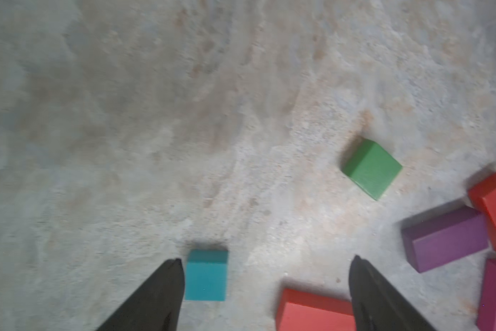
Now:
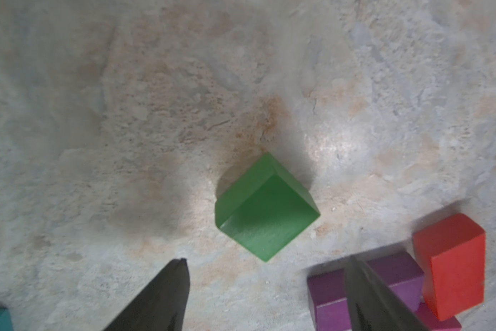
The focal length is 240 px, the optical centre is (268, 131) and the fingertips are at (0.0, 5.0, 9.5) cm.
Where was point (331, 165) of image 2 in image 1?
[401, 144]
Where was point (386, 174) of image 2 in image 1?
[435, 147]
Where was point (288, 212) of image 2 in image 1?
[385, 169]
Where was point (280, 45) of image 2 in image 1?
[365, 86]
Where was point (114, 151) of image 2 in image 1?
[293, 146]
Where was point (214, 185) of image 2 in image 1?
[339, 161]
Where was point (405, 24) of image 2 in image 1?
[422, 67]
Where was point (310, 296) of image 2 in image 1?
[405, 248]
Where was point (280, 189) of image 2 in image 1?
[380, 150]
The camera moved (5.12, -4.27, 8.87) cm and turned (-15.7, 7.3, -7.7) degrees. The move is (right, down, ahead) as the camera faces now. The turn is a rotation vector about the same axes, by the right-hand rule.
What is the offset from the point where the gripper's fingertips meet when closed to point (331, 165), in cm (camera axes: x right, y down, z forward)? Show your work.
In image 1: (401, 144)
Lens distortion: small
With the camera's turn undone = (401, 144) rotated by (15.7, -7.3, 7.7) degrees = (366, 94)
Disparity in y = 94 - 165 = -71 px
Pixels from centre = 94 - 131 = -37 px
Depth = (focal length * move down - pixels from centre * move ahead) / disparity = (240 * (-4.27) - (-37) * 8.87) / (-71) = (-1024.8 - (-328.19)) / (-71) = -696.61 / (-71) = 9.8 cm
Right of the camera = (x - centre x) * depth / focal length = (331 - 268) * 9.8 / 240 = 2.6 cm
Down from the camera = (y - centre y) * depth / focal length = (165 - 131) * 9.8 / 240 = 1.4 cm
From the fingertips = (right, down, depth) - fingertips = (2.6, 1.4, 9.8) - (0.0, 5.0, 9.5) = (2.6, -3.6, 0.3) cm
Would the fingertips close on that exact spot? no
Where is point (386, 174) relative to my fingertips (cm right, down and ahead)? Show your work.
In image 1: (435, 147)
Lens distortion: small
With the camera's turn undone = (435, 147) rotated by (15.7, -7.3, 7.7) degrees = (395, 101)
Disparity in y = 101 - 174 = -73 px
Pixels from centre = 101 - 131 = -30 px
Depth = (focal length * move down - pixels from centre * move ahead) / disparity = (240 * (-4.27) - (-30) * 8.87) / (-73) = (-1024.8 - (-266.1)) / (-73) = -758.7 / (-73) = 10.4 cm
Right of the camera ≈ 5.1 cm
Down from the camera ≈ 1.7 cm
From the fingertips = (right, down, depth) - fingertips = (5.1, 1.7, 10.4) - (0.0, 5.0, 9.5) = (5.1, -3.3, 0.9) cm
Would the fingertips close on that exact spot? no
